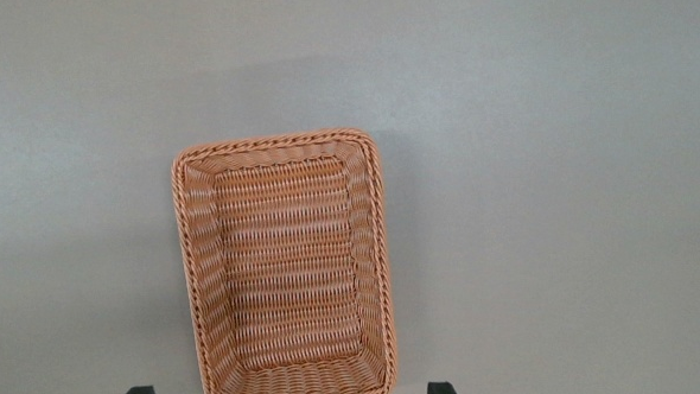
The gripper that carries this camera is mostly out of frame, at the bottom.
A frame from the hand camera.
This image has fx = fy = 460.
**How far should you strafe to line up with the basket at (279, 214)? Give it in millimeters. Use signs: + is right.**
-42

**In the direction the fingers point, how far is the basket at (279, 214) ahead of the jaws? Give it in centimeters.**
43.9

